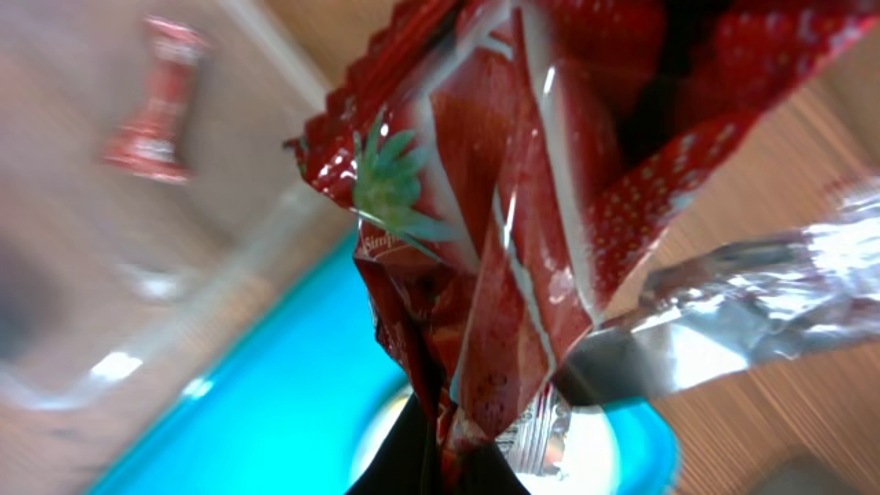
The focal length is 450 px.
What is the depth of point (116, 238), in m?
0.272
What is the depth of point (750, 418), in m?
0.352
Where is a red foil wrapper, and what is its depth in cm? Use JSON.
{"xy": [142, 151], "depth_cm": 25.7}
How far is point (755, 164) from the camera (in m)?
0.312
